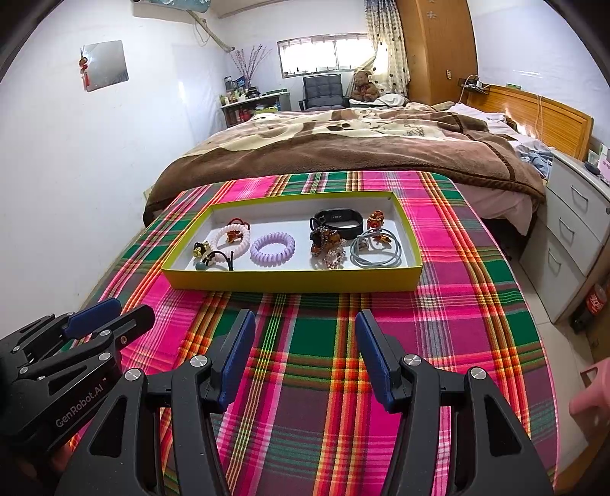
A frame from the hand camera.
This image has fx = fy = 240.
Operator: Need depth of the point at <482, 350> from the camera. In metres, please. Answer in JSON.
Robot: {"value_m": 0.146}
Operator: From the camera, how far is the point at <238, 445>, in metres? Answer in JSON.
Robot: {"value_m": 0.124}
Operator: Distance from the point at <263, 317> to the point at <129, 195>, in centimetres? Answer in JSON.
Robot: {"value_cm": 162.5}
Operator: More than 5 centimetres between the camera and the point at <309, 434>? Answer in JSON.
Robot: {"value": true}
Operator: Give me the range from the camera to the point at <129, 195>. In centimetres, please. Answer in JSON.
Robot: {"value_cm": 125.1}
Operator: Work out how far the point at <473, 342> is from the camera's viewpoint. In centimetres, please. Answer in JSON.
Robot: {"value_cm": 15.5}
